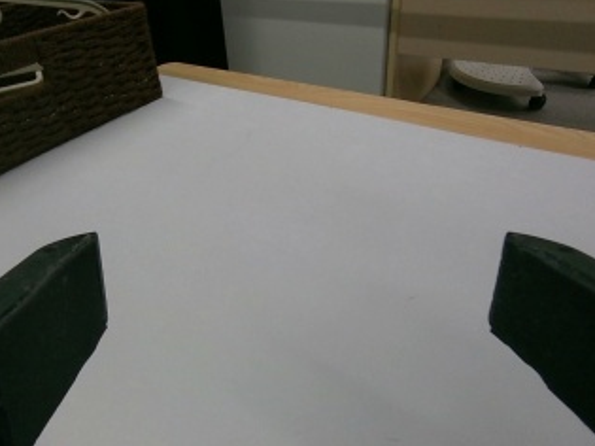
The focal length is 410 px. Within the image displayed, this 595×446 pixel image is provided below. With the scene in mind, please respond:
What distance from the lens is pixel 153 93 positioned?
0.539 m

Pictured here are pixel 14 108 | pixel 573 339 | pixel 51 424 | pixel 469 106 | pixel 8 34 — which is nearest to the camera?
pixel 573 339

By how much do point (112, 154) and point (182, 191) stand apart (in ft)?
0.416

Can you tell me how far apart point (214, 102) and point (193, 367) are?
378 mm

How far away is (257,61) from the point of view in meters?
1.729

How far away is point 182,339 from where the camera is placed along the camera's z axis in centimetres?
24.5

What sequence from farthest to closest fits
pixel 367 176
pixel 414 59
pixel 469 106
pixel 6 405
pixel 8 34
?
1. pixel 469 106
2. pixel 414 59
3. pixel 8 34
4. pixel 367 176
5. pixel 6 405

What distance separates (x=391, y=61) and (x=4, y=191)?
1374 mm

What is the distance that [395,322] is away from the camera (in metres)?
0.250

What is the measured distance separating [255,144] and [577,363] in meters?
0.376

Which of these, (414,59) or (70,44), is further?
(414,59)

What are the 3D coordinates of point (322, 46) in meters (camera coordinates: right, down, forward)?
(0.089, -0.664, 1.549)

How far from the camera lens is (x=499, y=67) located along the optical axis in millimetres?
1811

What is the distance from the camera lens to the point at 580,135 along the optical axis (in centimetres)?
43.8

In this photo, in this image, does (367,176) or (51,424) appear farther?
(367,176)

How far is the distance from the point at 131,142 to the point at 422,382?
387mm

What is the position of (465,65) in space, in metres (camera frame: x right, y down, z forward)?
(0.723, -0.684, 1.839)

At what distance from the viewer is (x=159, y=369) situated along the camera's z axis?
230 mm

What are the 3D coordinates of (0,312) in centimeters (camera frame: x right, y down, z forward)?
(-4.5, 1.4, 5.8)

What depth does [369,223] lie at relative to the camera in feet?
1.049

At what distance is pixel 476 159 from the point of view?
0.379m

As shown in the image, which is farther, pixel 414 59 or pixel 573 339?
pixel 414 59

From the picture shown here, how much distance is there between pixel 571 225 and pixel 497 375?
145 mm
